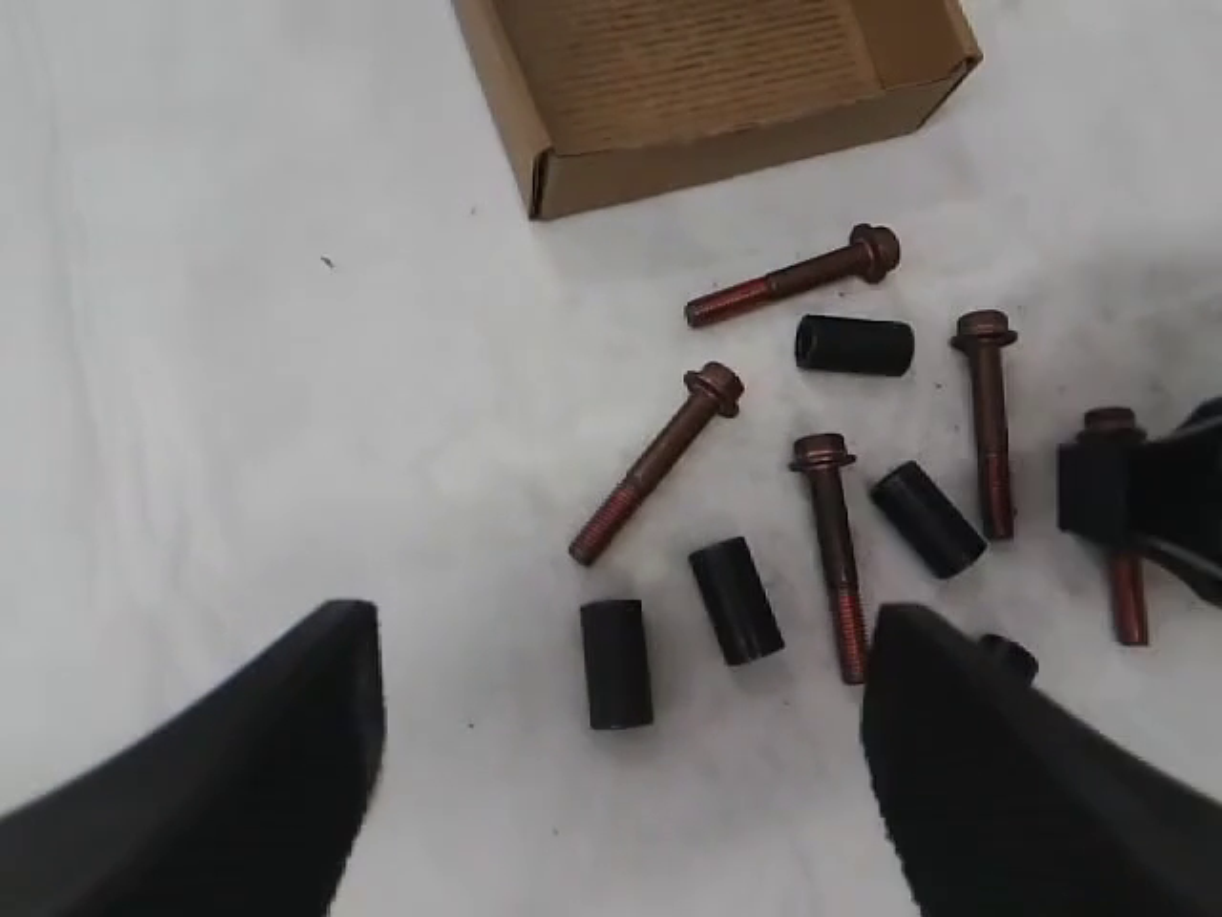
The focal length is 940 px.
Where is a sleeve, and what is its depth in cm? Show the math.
Position in the image: (617, 663)
Opposite edges: (611, 599), (622, 729)
Size in pixels = sqrt((622 - 611)^2 + (729 - 599)^2) = 130 px
True size: about 3.4 cm
Distance = focal length * true size / size in pixels = 940 * 3.4 / 130 = 24.6 cm
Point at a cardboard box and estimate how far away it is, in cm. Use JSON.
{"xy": [707, 88], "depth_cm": 32.8}
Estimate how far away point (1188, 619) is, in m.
0.304
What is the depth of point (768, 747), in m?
0.270
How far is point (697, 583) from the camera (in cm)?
27.9
